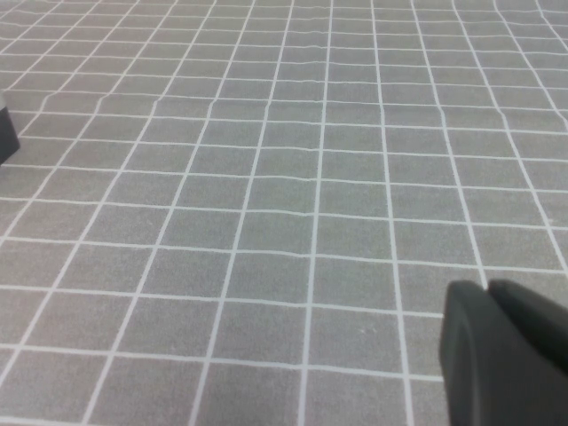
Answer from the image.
Which is closer to the camera if you compare the spot at <169, 371> and the spot at <258, 229>?
spot at <169, 371>
Does the spot at <95, 169> appear closer to the camera than the spot at <240, 37> in this picture? Return a boolean.
True
Q: distance between the spot at <258, 229> and the spot at <553, 98>? (in centimetres) Number only.
28.1
What's the z-distance of the spot at <64, 153> from the camera? (in centimetres) Number only.
40.1
Estimate the camera's range to the spot at <553, 98>. (in centimetres) Number only.
44.0
What's the depth to the spot at <122, 210>? (in centimetres) Number only.
34.8
how far the spot at <122, 210> from the spot at <169, 371>
(in centimetres) Number only.
13.3
